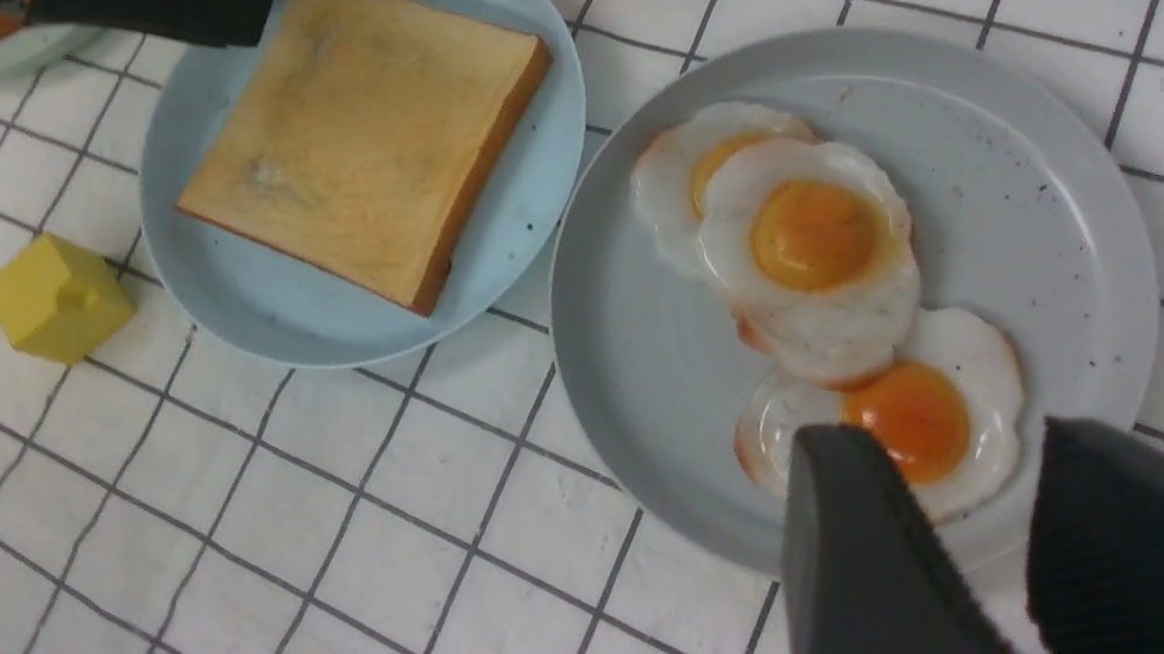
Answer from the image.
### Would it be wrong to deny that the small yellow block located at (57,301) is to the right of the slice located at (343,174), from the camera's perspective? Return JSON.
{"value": "no"}

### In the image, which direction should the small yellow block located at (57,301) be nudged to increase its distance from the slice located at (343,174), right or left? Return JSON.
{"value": "left"}

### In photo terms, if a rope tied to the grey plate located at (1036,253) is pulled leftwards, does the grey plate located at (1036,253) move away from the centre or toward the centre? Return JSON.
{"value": "toward the centre"}

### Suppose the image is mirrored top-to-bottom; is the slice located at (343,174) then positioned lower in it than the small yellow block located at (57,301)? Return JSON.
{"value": "yes"}

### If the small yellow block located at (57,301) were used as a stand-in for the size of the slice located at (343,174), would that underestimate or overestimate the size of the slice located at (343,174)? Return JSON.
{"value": "underestimate"}

